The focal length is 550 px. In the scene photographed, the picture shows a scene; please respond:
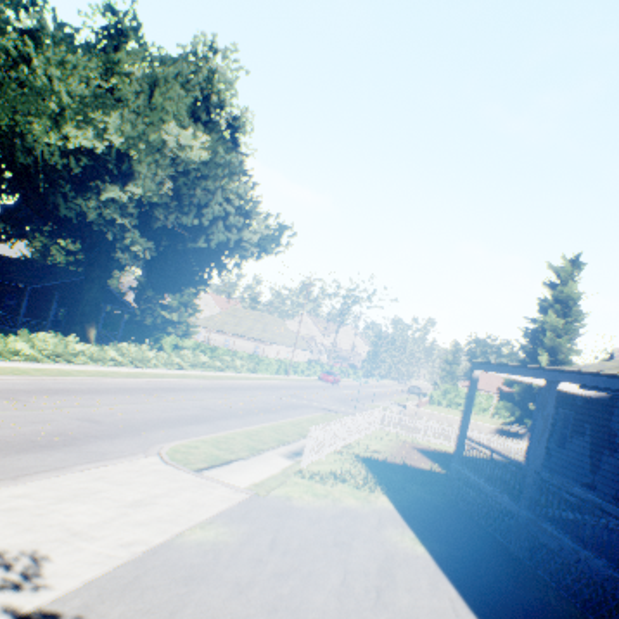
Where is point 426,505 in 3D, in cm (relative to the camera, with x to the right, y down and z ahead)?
(335, 560, 1525)

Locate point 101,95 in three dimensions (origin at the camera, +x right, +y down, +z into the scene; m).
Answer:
(-10.48, -10.86, 30.16)

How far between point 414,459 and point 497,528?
382 inches

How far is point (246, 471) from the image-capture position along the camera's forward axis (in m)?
14.7

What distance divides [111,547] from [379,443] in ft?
60.6

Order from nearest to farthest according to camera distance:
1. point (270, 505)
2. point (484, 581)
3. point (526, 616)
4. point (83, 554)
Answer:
point (83, 554) < point (526, 616) < point (484, 581) < point (270, 505)

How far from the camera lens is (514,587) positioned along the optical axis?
10094 mm

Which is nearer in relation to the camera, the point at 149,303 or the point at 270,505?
the point at 270,505

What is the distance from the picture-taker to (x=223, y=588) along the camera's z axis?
7935mm

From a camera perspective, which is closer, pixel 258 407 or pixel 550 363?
pixel 258 407

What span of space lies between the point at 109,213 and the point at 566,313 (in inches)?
1368

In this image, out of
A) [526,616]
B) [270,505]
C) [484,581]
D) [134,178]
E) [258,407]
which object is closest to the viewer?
[526,616]

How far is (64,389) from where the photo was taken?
2252 centimetres

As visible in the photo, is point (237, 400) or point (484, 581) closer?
point (484, 581)

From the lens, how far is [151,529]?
962 cm

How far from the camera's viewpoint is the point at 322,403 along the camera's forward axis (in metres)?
39.7

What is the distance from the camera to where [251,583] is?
27.1ft

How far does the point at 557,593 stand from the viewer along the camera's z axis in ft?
33.3

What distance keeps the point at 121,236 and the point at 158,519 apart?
81.9 ft

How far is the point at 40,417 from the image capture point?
16.7 m

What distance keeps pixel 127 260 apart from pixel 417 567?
2838 cm

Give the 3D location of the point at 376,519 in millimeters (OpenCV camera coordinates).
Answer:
(1618, 5024, 12897)

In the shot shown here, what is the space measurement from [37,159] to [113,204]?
4237mm
